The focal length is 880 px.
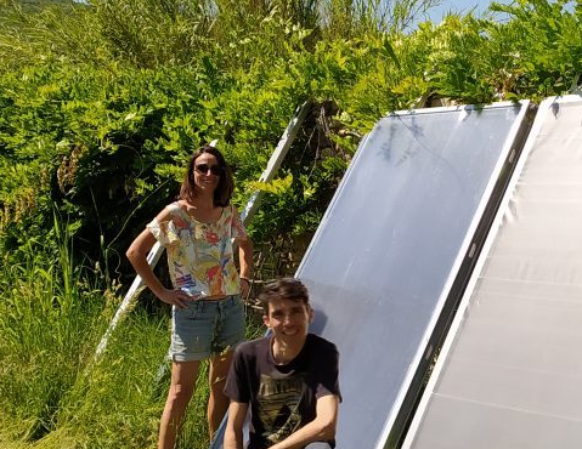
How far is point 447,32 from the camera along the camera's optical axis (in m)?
5.34

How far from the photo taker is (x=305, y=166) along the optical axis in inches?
241

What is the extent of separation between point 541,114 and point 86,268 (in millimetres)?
3849

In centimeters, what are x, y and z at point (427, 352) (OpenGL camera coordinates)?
(62, -58, -401)

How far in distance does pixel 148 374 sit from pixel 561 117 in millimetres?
2800

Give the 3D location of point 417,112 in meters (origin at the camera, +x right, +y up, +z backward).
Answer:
(0.76, 0.67, -5.22)

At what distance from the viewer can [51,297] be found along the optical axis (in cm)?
597

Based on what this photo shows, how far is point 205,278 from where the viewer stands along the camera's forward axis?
4588mm

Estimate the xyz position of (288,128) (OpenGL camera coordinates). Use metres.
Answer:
(-0.01, 0.67, -6.07)

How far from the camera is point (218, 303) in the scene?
464cm

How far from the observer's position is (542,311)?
12.3ft

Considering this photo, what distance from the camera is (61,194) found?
6.87 metres

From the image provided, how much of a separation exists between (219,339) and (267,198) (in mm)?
1489

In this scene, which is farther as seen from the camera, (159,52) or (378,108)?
(159,52)

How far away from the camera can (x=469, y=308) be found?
401 centimetres

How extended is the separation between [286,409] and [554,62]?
229 cm

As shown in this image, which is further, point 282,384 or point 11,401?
point 11,401

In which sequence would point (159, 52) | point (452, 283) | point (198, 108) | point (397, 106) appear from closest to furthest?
point (452, 283)
point (397, 106)
point (198, 108)
point (159, 52)

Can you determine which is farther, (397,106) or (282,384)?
(397,106)

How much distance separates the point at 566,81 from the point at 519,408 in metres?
1.86

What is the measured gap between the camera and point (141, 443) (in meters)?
4.93

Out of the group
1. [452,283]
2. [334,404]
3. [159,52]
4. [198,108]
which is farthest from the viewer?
[159,52]

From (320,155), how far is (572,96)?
2.16 m
